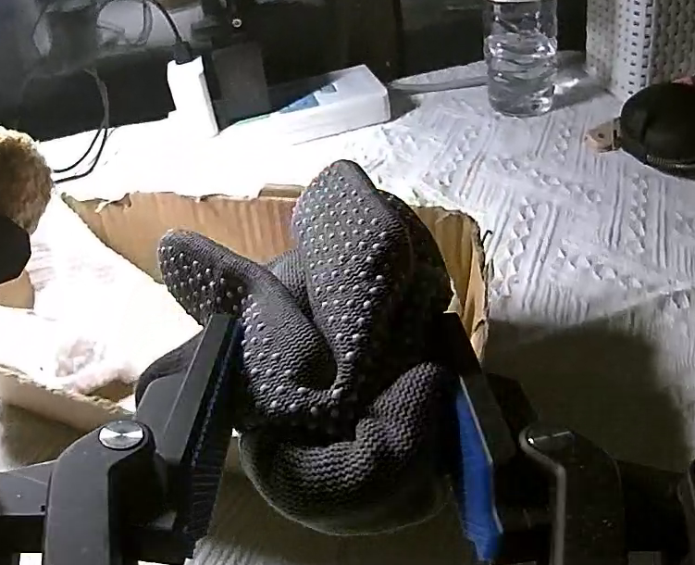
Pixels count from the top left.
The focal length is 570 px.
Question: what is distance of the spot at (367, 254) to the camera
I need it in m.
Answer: Approximately 0.119 m.

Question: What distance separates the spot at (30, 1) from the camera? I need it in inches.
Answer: Looks like 16.2 in.

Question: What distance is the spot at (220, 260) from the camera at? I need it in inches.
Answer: About 5.5 in.

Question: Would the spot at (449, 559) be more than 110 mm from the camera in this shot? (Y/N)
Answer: Y

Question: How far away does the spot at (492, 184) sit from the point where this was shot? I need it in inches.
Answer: About 15.4 in from the camera.

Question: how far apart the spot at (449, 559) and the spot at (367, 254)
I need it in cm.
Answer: roughly 16.2 cm

